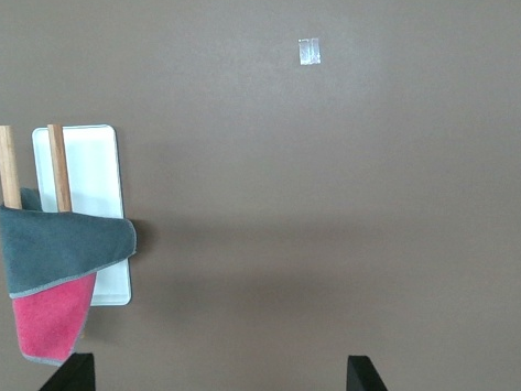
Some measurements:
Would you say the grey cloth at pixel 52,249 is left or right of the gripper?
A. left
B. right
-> A.
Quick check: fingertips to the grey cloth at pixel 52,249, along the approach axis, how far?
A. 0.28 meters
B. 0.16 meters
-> A.
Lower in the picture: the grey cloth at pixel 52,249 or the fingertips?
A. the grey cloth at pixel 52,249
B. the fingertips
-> B.
